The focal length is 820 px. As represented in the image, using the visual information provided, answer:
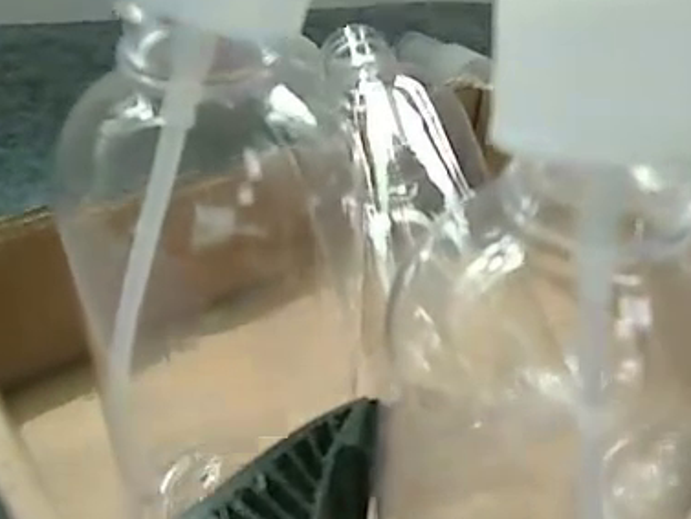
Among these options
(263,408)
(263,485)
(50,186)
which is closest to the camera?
(263,485)

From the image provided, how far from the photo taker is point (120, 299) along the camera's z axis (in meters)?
0.126

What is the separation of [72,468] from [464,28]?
0.258 meters

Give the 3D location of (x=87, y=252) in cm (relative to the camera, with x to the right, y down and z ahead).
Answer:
(-3.6, -0.1, 12.1)

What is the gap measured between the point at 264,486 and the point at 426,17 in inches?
11.94

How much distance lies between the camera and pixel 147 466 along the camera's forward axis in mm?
176

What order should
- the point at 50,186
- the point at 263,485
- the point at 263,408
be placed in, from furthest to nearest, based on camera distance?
the point at 50,186 → the point at 263,408 → the point at 263,485

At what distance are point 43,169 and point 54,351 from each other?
0.090m

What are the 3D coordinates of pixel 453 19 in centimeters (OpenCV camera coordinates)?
(4.9, -10.8, 37.0)

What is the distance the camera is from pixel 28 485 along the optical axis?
0.130 m

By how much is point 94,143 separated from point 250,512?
0.167 ft

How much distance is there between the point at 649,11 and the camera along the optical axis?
0.211 ft

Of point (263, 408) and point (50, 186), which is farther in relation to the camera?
point (50, 186)

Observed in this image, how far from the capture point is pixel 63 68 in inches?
12.54

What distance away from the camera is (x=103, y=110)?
0.110m

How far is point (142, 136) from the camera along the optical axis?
0.361 ft

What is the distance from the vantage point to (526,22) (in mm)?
69

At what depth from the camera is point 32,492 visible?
0.422 feet

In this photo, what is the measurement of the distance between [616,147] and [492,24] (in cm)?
31.6

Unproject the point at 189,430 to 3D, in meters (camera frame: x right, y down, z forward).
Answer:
(-0.033, 0.036, 0.182)

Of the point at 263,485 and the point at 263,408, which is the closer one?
the point at 263,485
